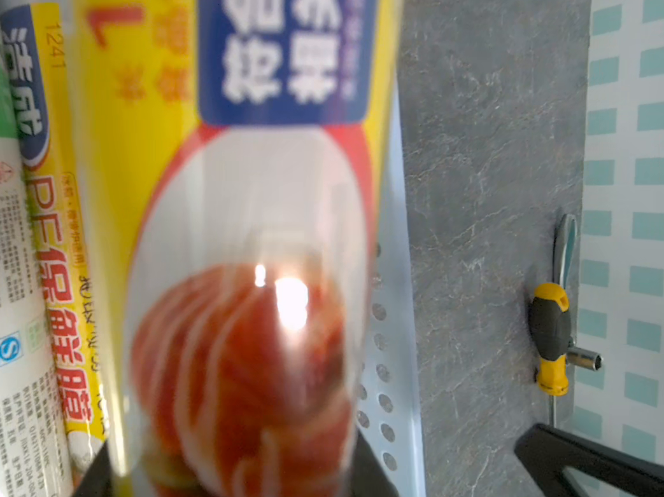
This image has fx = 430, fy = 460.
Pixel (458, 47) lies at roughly 376 mm from the camera.
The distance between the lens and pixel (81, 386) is 149 mm.
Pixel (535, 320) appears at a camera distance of 485 mm.
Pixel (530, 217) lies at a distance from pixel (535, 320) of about 94 mm.
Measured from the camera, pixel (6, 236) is 118 mm away.
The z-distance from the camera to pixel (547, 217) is 512 mm.
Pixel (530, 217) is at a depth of 486 mm.
